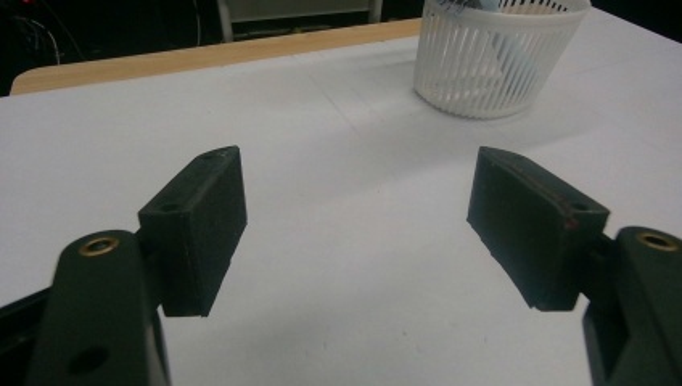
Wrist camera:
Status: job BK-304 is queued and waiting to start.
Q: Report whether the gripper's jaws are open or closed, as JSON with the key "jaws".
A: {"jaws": "open"}
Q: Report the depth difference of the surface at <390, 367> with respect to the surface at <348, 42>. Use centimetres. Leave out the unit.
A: -30.1
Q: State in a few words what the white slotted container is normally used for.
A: Holding small items or waste
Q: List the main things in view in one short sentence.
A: A white slotted plastic basket with something in it, a table with a white surface and wooden edge, and two dark gripper jaws are in view.
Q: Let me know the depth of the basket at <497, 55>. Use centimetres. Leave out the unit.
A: 27.7
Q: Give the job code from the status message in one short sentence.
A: The job code is BK-304.
